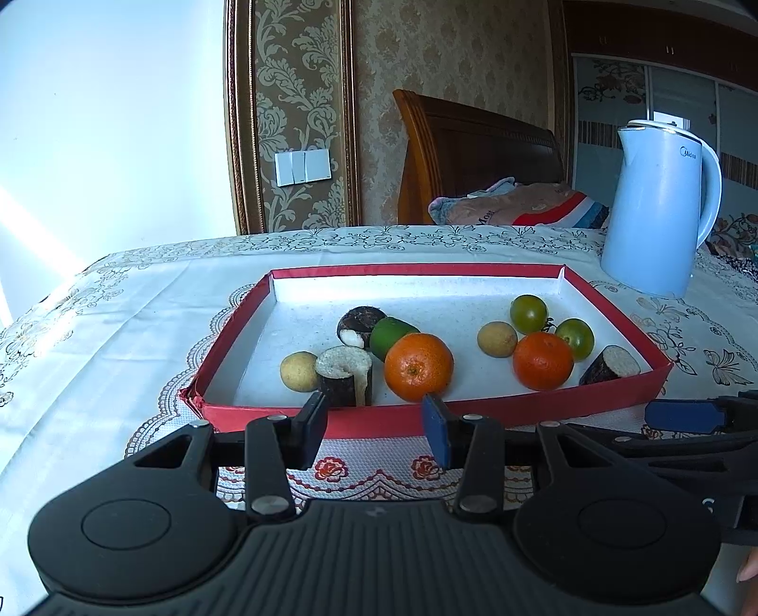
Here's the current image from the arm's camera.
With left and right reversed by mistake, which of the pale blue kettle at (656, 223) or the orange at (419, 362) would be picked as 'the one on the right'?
the orange
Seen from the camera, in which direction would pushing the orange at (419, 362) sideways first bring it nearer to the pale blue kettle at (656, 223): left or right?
right
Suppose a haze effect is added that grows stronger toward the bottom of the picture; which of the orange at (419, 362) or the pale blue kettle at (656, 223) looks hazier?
the orange
